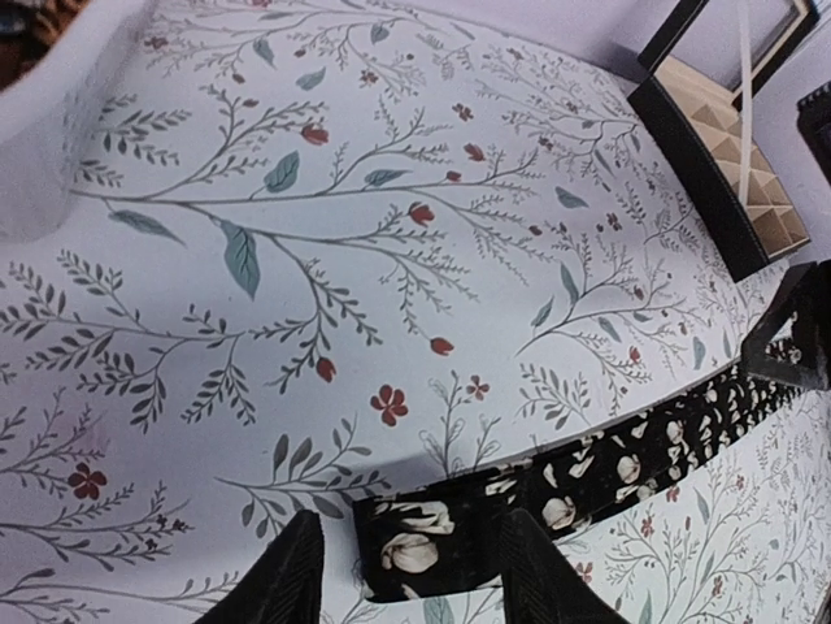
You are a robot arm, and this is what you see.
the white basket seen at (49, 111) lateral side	Left
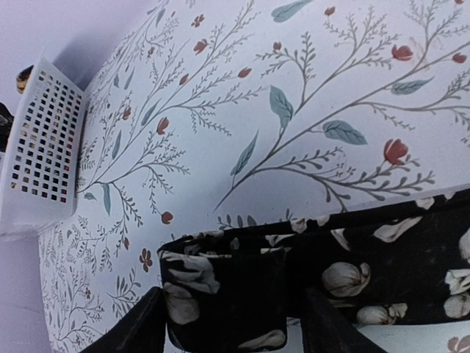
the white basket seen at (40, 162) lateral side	Left
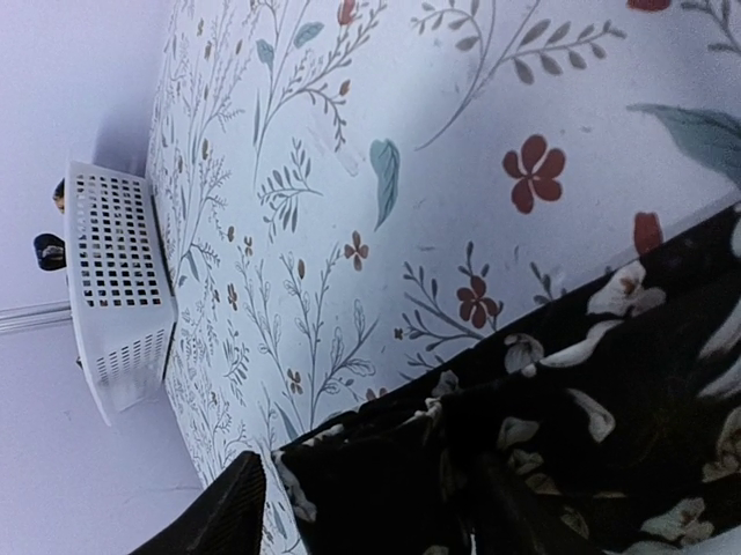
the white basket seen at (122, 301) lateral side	Left
